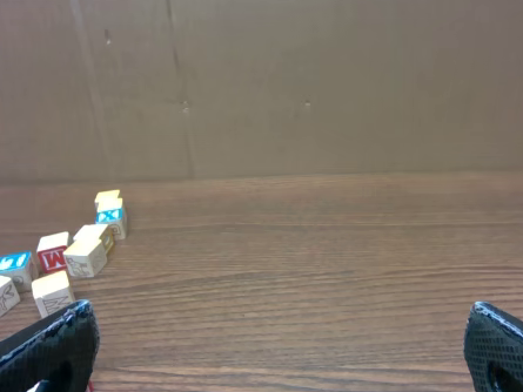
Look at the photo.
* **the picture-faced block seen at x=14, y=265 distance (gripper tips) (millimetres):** 404
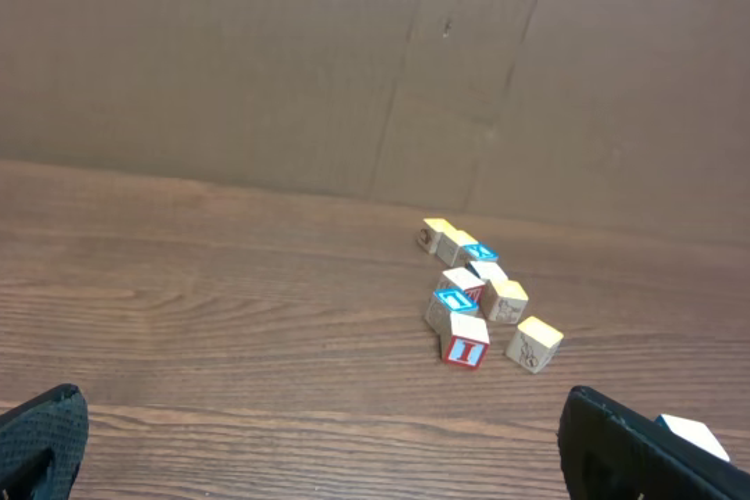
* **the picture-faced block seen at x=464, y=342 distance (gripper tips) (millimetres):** 287
